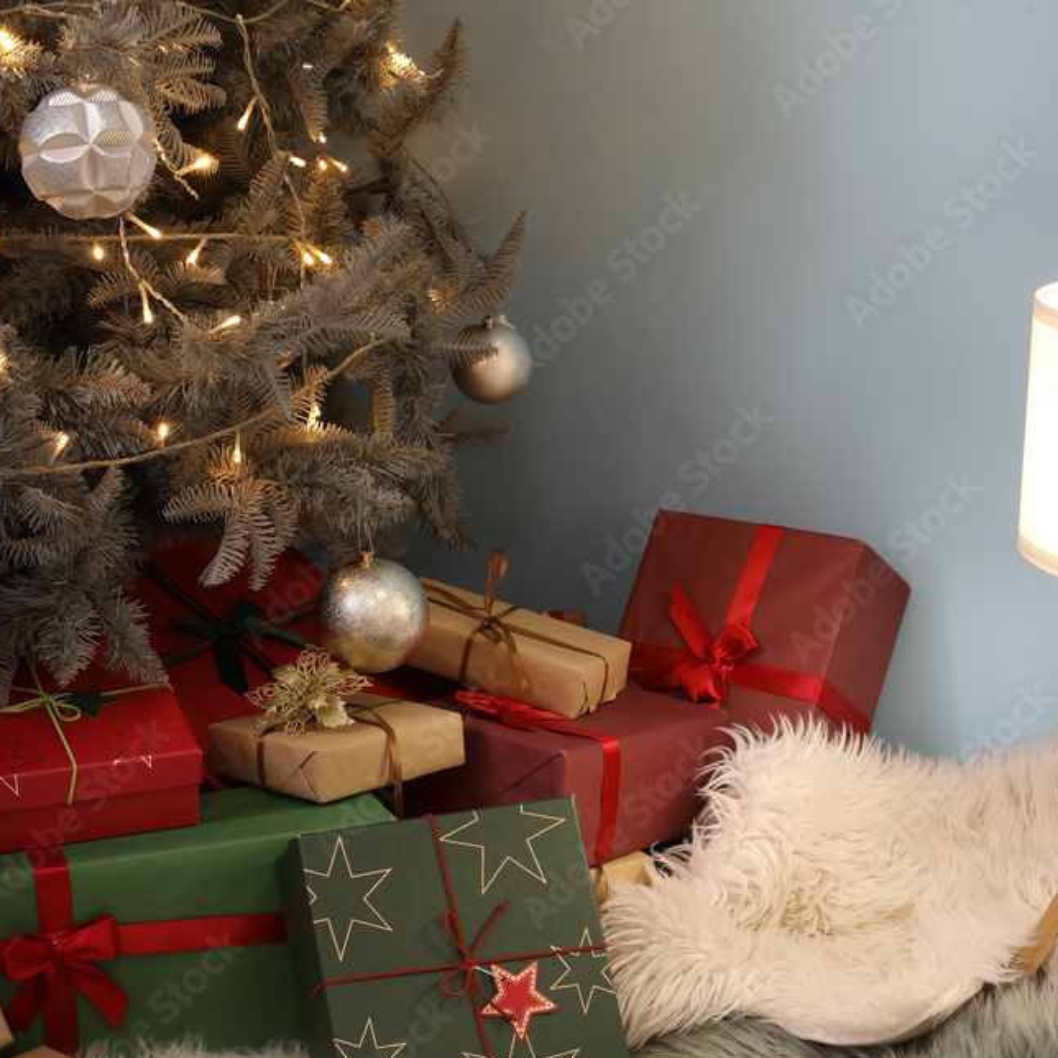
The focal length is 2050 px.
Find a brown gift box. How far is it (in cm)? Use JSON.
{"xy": [340, 749], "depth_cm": 129.9}
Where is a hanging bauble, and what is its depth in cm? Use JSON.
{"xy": [87, 151], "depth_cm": 111.1}
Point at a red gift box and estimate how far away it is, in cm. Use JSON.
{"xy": [585, 764], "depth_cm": 135.9}
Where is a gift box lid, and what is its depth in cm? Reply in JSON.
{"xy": [45, 740], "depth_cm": 125.5}
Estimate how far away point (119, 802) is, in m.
1.253
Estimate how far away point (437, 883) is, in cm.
123.5
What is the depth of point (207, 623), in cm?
143.6
